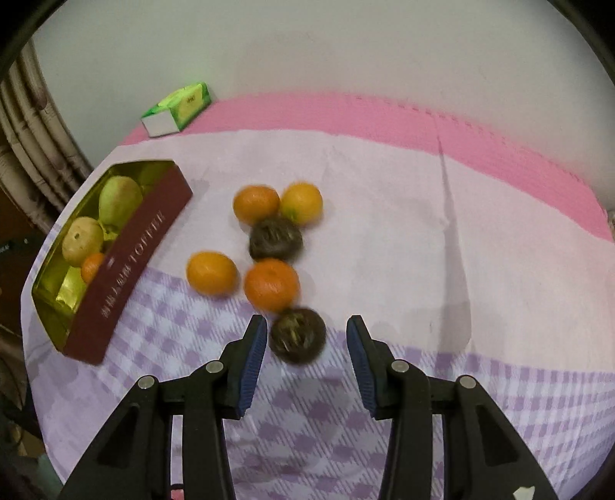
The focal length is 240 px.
camera range to the green box at (181, 107):
341 millimetres.
the point at (479, 396) depth estimate:
53 millimetres.
range to the point at (388, 281):
177 millimetres.
distance from the green box at (181, 107) to the point at (411, 290):
485 millimetres.
depth at the point at (403, 193):
222 millimetres.
Euclidean distance the point at (253, 72) to the point at (311, 124):
203 millimetres.
depth to the point at (253, 72):
348 millimetres.
depth of the point at (270, 78):
354 millimetres.
